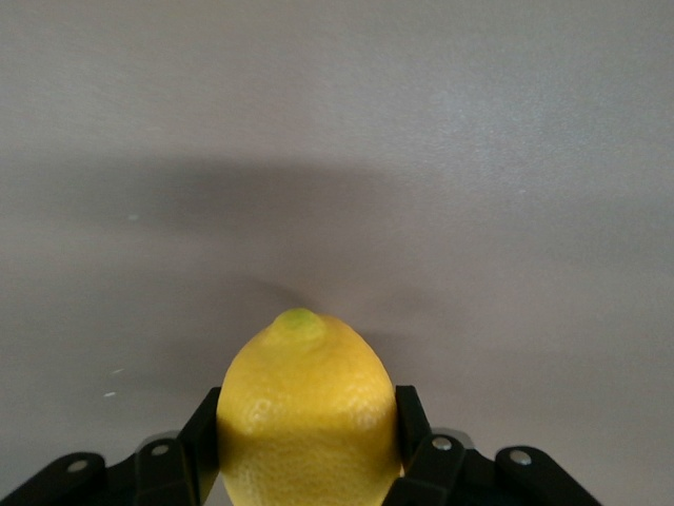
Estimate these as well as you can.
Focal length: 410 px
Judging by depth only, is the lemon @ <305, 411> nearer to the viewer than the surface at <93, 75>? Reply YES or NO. YES
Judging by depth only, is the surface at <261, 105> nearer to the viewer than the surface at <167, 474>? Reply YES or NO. NO
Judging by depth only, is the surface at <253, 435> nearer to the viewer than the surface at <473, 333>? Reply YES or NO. YES
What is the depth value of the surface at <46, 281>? around 20.1 cm
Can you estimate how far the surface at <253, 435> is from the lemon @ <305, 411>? around 1.7 cm
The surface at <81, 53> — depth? around 17.7 cm
